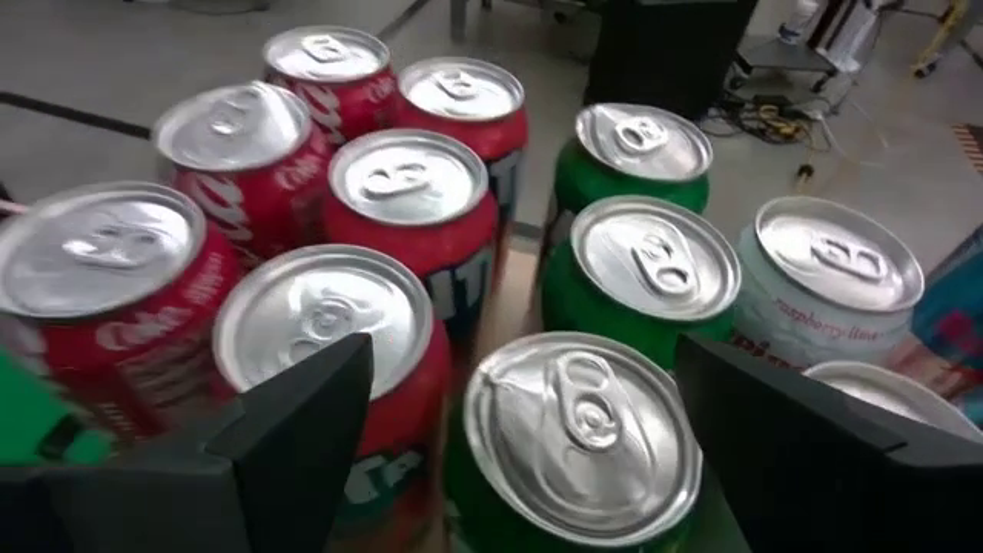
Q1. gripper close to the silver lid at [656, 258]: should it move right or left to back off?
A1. left

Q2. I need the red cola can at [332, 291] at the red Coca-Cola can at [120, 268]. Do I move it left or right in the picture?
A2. left

